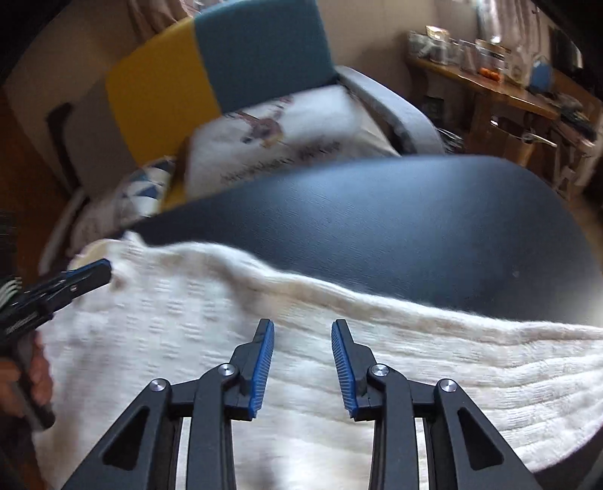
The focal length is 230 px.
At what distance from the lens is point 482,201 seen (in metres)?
0.181

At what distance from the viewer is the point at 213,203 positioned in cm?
25.7

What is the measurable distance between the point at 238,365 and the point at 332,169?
0.227 metres

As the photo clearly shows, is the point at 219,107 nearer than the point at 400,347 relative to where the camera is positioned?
No

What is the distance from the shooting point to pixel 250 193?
0.250 meters

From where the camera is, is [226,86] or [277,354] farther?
[226,86]

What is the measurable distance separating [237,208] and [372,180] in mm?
148

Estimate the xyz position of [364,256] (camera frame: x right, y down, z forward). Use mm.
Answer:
(50, -6, 178)

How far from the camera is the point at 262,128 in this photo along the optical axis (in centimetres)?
48.0

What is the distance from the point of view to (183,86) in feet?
1.600

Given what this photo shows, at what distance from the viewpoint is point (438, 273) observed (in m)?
0.157

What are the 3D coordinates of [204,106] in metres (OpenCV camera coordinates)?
(-0.300, -0.494, 0.553)

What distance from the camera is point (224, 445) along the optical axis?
45 millimetres

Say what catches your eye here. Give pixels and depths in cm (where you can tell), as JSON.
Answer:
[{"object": "wooden desk", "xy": [490, 90]}, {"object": "table", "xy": [414, 218], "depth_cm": 18.7}]

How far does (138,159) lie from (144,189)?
0.218 metres

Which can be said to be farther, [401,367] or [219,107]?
[219,107]

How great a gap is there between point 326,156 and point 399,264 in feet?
1.258

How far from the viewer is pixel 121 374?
0.145m
